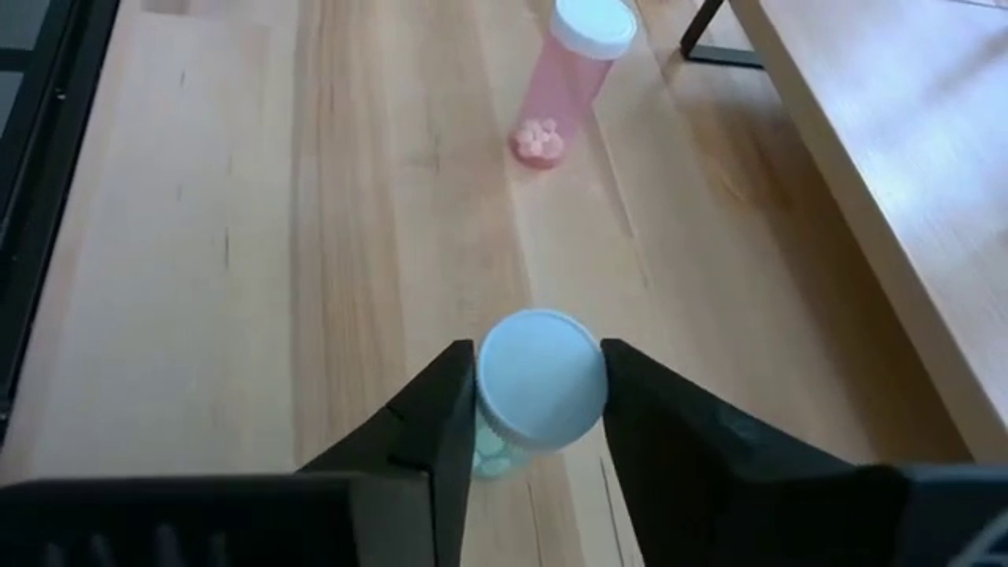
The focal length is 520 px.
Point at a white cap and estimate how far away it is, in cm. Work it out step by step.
Location: (541, 367)
Opposite edges: (542, 311), (542, 449)
Apparent size = 449 - 311 = 138 px
Real size: about 2.6 cm
Distance = focal length * real size / apparent size = 520 * 2.6 / 138 = 9.8 cm
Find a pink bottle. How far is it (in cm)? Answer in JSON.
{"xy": [592, 25], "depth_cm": 14.9}
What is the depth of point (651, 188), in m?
0.21
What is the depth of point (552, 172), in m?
0.20
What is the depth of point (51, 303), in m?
0.14
